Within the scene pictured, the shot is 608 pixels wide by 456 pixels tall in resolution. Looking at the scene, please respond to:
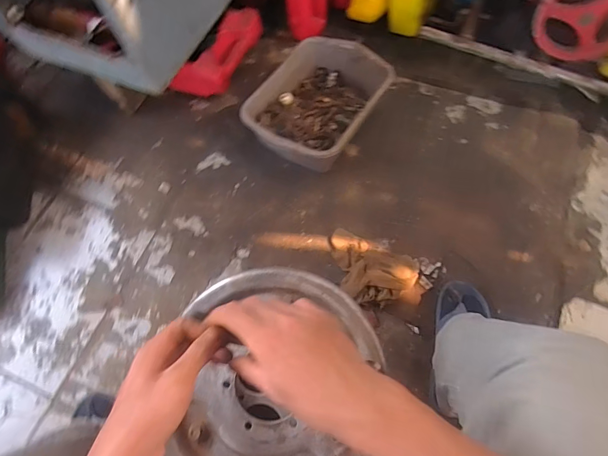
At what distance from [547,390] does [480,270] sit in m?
0.564

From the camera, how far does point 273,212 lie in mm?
905

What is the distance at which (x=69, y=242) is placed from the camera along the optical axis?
0.905m

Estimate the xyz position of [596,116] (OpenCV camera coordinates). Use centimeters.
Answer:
(75.2, -28.6, 97.0)

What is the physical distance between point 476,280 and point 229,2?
0.890 meters

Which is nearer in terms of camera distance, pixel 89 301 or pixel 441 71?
pixel 89 301

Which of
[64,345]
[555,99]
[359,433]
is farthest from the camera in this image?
[555,99]

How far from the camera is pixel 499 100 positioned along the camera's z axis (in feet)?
3.225

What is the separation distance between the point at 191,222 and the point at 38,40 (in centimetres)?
51.7

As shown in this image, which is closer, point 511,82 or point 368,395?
point 368,395

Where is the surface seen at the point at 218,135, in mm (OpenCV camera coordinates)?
(-232, -250, 1020)

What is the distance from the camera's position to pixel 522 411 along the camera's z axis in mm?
306

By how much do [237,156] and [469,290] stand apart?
2.083 ft

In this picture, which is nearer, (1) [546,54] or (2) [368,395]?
(2) [368,395]

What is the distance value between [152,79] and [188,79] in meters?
0.178

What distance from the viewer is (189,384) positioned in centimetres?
29.5

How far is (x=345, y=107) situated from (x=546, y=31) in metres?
0.462

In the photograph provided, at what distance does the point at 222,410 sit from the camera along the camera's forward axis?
19.01 inches

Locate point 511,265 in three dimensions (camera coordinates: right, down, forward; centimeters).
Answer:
(44.7, 8.0, 81.2)

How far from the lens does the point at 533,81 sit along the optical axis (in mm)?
962

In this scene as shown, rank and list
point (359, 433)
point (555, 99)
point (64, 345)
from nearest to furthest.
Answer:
point (359, 433)
point (64, 345)
point (555, 99)

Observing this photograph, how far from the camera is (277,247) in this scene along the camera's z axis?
2.827 feet

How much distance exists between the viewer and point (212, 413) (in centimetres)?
48.3
